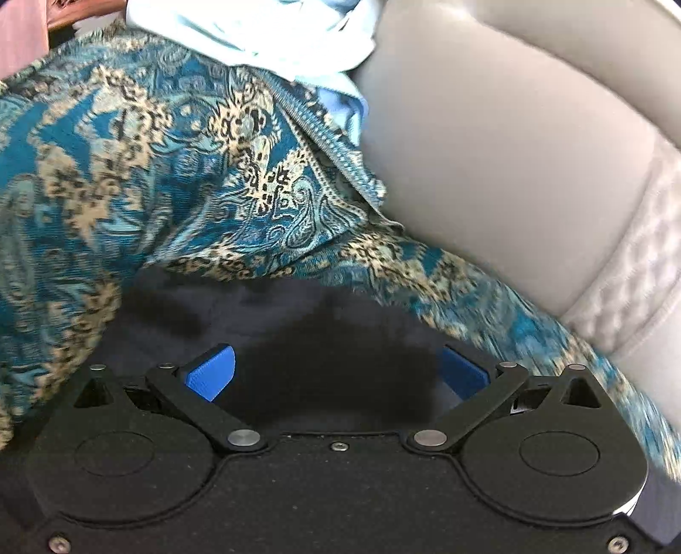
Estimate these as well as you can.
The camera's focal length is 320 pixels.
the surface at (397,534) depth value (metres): 0.04
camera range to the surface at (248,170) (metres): 0.22
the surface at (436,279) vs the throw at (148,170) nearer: throw at (148,170)
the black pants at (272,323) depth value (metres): 0.19
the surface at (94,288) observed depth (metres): 0.15
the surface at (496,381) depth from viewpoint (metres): 0.08
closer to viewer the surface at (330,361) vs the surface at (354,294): surface at (330,361)
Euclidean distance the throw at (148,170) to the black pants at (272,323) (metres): 0.13
